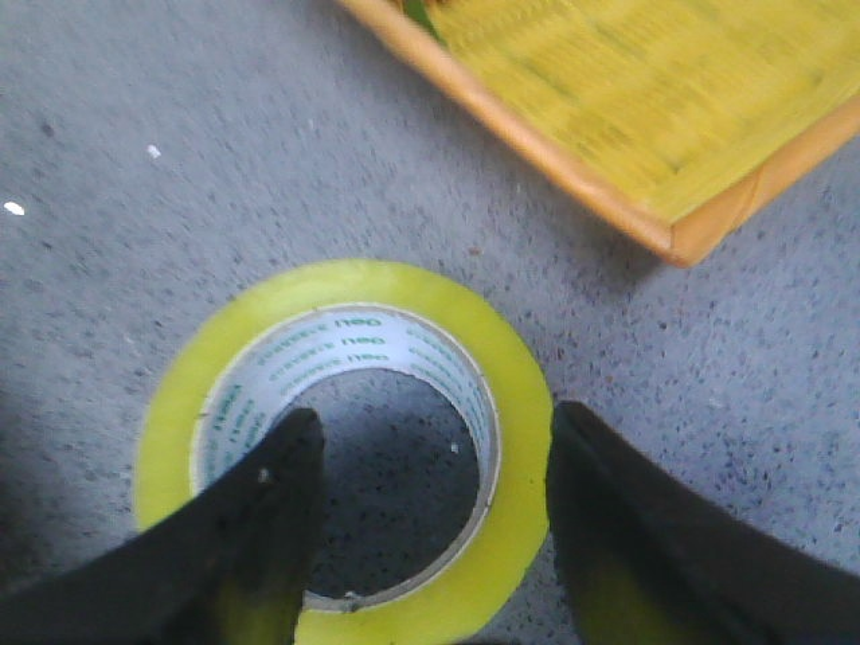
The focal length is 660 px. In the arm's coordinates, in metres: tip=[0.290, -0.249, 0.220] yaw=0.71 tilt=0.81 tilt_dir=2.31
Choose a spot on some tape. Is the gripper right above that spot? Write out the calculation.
Tape: pixel (320, 321)
Spot straight below the gripper: (425, 542)
Offset right in the picture ≈ -0.033 m
Offset up in the picture ≈ 0.056 m
Picture right, in the arm's axes = (cos(yaw), sin(yaw)) = (cos(0.71), sin(0.71)) = (0.758, 0.652)
Picture up, in the arm's axes = (-sin(yaw), cos(yaw)) = (-0.652, 0.758)
Move = offset right * picture right + offset up * picture up = -0.033 * (0.758, 0.652) + 0.056 * (-0.652, 0.758) = (-0.062, 0.021) m
Goal = tip + move = (0.290, -0.249) + (-0.062, 0.021) = (0.228, -0.228) m
Distance to move = sqrt((-0.062)^2 + 0.021^2) = 0.065 m
Lined up (within 0.02 m)? 0.065 >= 0.02, so no
